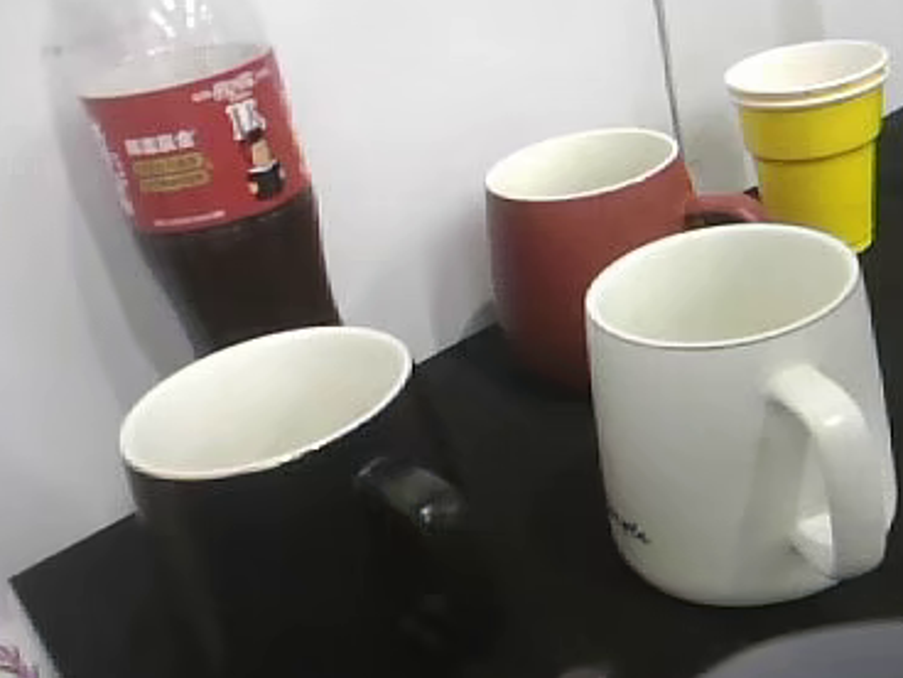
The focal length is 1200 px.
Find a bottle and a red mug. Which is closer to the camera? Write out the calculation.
Bottle: at (165, 57), depth ~ 38.0 cm
Red mug: at (580, 200), depth ~ 45.1 cm
Comparison: 38.0 < 45.1
Closer: bottle
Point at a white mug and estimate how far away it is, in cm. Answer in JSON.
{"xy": [688, 404], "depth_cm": 32.8}
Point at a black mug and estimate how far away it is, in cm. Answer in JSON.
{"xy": [322, 563], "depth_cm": 31.7}
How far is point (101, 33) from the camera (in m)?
0.384
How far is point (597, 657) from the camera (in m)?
0.342
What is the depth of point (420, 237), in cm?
52.7
